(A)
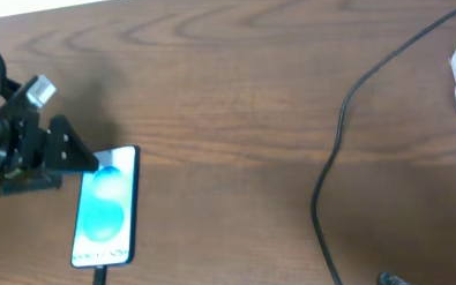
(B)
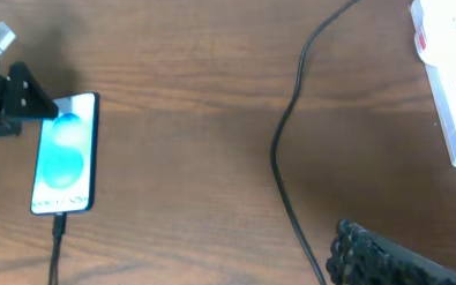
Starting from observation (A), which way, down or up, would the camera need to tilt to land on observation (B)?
down
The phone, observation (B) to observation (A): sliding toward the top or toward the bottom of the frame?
toward the bottom
